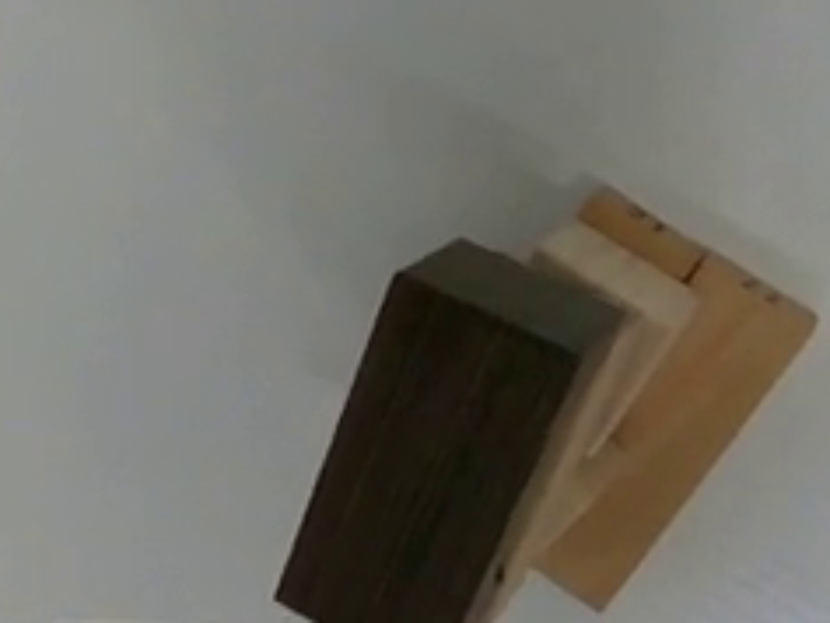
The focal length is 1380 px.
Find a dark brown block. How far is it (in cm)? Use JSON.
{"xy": [485, 351], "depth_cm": 19.5}
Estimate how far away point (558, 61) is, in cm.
27.4
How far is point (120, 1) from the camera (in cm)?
31.4
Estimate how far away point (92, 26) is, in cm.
31.9
